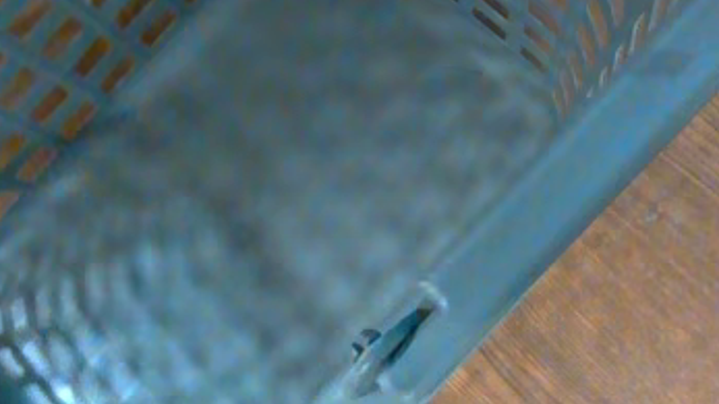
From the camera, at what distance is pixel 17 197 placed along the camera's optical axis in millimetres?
429

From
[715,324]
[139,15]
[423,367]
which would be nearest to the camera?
[423,367]

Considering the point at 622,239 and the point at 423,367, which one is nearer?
the point at 423,367

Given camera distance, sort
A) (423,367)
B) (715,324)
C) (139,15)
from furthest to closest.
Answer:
(139,15) > (715,324) > (423,367)

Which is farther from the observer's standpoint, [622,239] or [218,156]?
[218,156]

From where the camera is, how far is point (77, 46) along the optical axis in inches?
15.35

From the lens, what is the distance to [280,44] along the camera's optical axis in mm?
424

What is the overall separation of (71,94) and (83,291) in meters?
0.12

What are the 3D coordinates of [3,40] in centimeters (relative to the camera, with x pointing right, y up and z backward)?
(-17.6, 8.0, -35.5)

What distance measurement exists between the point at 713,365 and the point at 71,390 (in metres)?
0.38

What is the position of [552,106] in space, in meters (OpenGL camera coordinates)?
(0.111, 0.054, -0.380)

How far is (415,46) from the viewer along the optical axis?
406mm

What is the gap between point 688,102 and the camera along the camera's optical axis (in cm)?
12.6

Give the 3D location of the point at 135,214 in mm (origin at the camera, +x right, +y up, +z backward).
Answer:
(-135, -8, -425)

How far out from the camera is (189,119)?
0.43m

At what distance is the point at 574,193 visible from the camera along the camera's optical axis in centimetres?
12.5

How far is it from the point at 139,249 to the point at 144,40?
12.6 cm

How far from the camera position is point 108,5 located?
0.39 meters

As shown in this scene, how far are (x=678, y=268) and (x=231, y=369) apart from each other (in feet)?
0.88

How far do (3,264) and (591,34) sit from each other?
37.3 centimetres

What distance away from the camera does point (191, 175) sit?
42.2 cm

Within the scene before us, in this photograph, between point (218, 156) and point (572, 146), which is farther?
point (218, 156)

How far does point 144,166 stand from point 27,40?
9.6 centimetres
